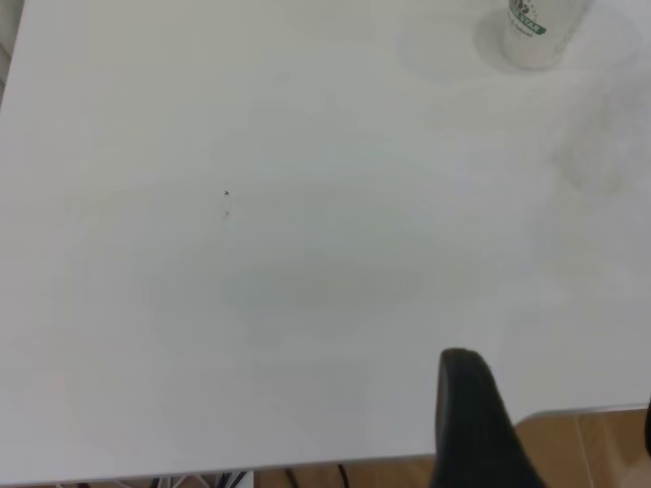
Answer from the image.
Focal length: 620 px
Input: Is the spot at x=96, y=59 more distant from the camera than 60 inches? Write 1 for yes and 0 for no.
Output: 0
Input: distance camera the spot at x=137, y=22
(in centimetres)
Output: 64.6 centimetres
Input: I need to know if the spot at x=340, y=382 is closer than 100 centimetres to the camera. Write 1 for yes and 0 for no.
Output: 1
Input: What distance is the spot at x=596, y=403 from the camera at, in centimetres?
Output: 46.3 centimetres
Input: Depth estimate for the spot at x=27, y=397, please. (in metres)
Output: 0.481 metres
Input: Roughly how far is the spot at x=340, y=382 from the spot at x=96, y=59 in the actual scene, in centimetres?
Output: 40.8 centimetres
